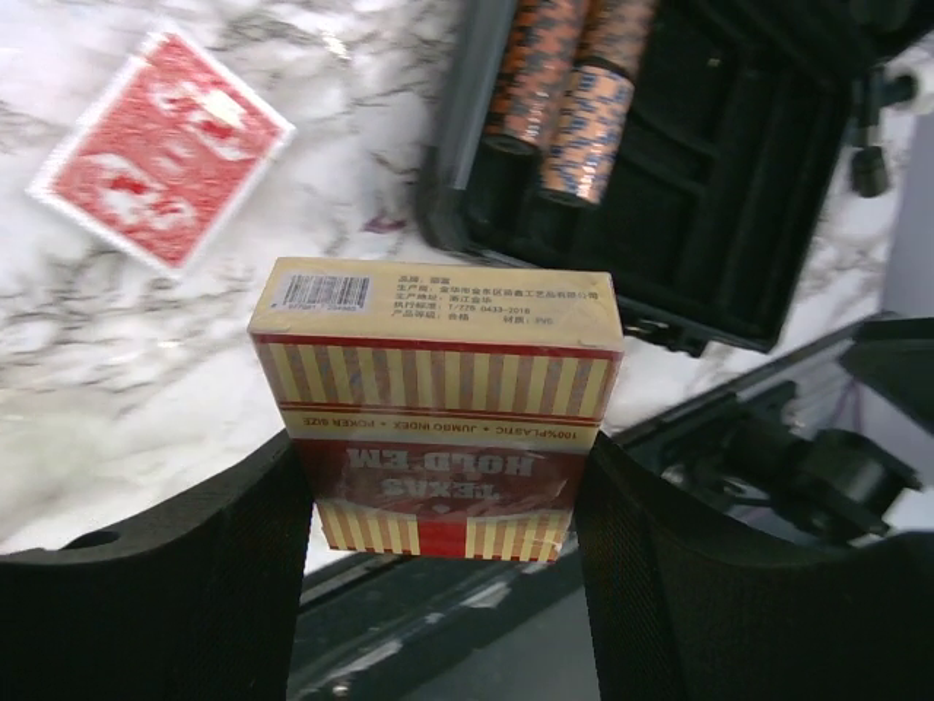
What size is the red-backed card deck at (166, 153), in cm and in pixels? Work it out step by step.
Actual span ~ 8.8 cm
Edges: (100, 235), (231, 74)
Span in the image = sqrt((231 - 100)**2 + (235 - 74)**2) = 208 px
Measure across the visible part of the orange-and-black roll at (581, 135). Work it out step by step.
Actual span ~ 3.5 cm
Edges: (558, 128), (617, 147)
Span in the image = sqrt((617 - 558)**2 + (147 - 128)**2) = 62 px
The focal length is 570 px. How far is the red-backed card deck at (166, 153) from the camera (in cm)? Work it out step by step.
Distance from the camera = focal length * actual span / span in the image = 570 * 8.8 / 208 = 24.1 cm
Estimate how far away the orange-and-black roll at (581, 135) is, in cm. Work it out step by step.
Distance from the camera = focal length * actual span / span in the image = 570 * 3.5 / 62 = 32.2 cm
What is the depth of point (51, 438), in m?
0.268
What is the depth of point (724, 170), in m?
0.423
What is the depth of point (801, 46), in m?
0.389
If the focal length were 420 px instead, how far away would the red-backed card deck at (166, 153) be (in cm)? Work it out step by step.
Distance from the camera = focal length * actual span / span in the image = 420 * 8.8 / 208 = 17.8 cm
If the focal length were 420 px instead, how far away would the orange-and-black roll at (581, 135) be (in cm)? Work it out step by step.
Distance from the camera = focal length * actual span / span in the image = 420 * 3.5 / 62 = 23.7 cm
